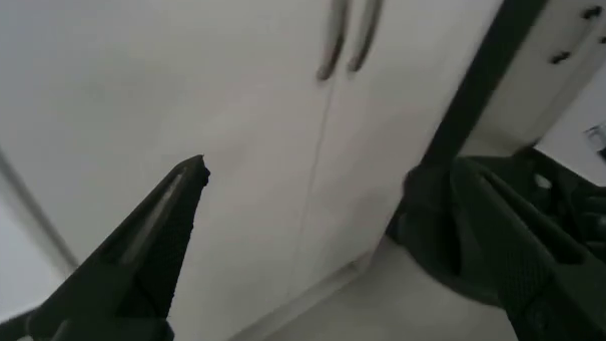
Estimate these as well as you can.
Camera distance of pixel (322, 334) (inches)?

About 26 inches.

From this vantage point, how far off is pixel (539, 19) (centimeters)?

About 51 centimeters.

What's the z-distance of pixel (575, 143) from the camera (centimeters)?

About 98 centimeters.

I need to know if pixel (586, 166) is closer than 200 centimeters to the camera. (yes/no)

Yes.

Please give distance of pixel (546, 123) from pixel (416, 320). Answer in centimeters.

About 68 centimeters.

